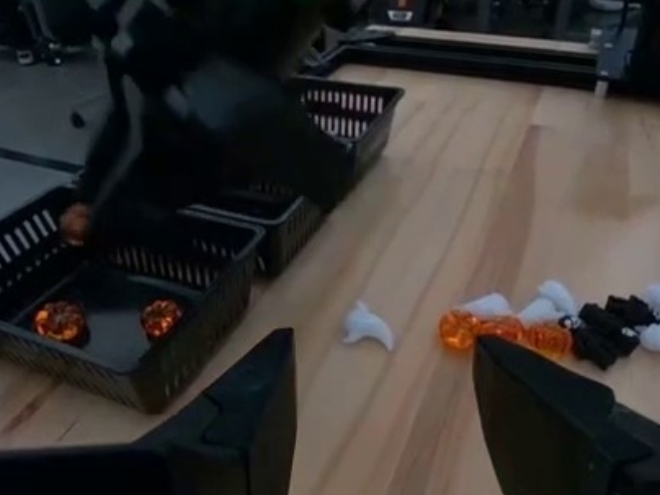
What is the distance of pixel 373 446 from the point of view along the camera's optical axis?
23.5 centimetres

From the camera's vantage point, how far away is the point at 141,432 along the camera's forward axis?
0.251m

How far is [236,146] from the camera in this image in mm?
167

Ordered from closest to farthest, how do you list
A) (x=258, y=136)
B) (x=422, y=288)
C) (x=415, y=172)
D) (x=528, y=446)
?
(x=528, y=446) → (x=258, y=136) → (x=422, y=288) → (x=415, y=172)

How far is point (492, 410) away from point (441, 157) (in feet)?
1.258

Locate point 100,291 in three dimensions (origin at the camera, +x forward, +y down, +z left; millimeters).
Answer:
(340, 28, 144)

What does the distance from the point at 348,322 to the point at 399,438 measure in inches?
2.94

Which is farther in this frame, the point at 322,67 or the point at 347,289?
the point at 322,67

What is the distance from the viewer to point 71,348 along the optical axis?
0.755 feet

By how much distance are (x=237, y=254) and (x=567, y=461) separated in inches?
9.84

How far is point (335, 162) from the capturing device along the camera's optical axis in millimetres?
181

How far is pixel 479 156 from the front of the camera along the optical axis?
1.492 ft

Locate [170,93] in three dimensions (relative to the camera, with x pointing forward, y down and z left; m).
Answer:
(0.196, -0.055, 0.057)

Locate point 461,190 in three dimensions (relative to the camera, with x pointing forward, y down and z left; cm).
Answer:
(41.1, -4.5, -10.3)

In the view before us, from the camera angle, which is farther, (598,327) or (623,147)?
(623,147)

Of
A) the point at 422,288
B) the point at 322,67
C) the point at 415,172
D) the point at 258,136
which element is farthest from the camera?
the point at 322,67

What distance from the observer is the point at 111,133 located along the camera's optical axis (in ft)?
0.708

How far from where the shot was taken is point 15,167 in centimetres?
237.7

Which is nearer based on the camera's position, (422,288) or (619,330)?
(619,330)

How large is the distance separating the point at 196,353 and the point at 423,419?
116 millimetres

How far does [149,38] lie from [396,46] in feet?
1.766

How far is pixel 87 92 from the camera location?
3.099 metres

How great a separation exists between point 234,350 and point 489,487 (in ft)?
0.485
